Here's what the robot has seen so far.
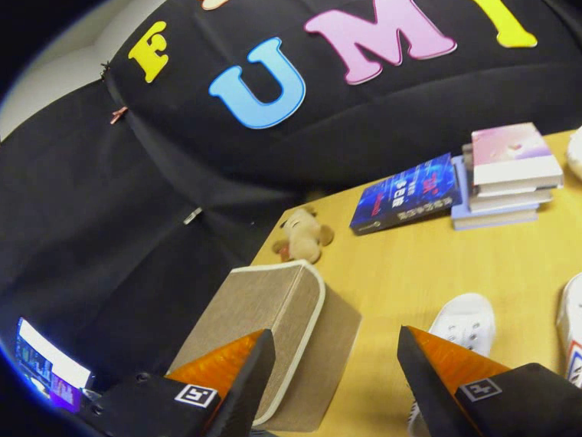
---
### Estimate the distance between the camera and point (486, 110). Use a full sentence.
Point (486, 110) is at a depth of 491 mm.

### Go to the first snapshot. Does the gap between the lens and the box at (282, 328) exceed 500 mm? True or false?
False.

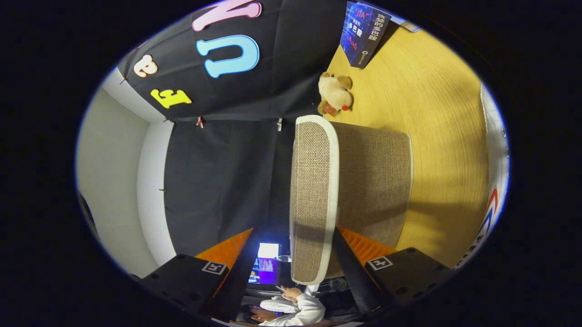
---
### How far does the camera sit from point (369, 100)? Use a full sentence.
Point (369, 100) is at a depth of 300 mm.

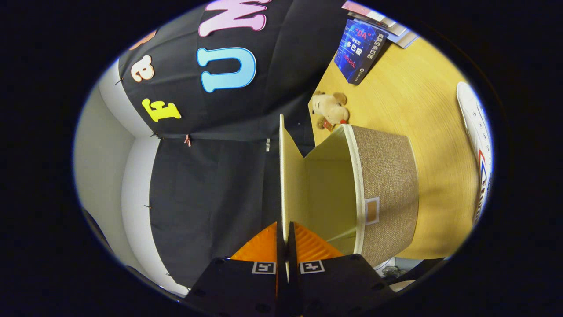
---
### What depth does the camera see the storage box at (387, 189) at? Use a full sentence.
The camera is separated from the storage box at (387, 189) by 156 mm.

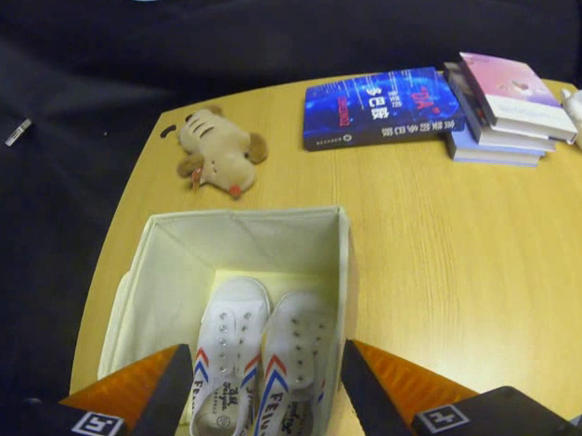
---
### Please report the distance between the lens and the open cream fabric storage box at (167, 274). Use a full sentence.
Seen from the camera, the open cream fabric storage box at (167, 274) lies at a depth of 296 mm.

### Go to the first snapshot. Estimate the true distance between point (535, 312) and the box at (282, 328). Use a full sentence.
A string stretched from point (535, 312) to the box at (282, 328) would measure 333 mm.

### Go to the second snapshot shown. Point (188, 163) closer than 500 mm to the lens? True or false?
False.

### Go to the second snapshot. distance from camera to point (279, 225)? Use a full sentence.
From the lens, point (279, 225) is about 1015 mm away.

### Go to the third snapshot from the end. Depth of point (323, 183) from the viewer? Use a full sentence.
The distance from the camera to point (323, 183) is 132 mm.

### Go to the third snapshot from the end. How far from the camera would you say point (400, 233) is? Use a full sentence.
The camera depth at point (400, 233) is 190 mm.

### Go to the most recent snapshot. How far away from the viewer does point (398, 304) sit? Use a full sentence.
Point (398, 304) lies at roughly 339 mm from the camera.

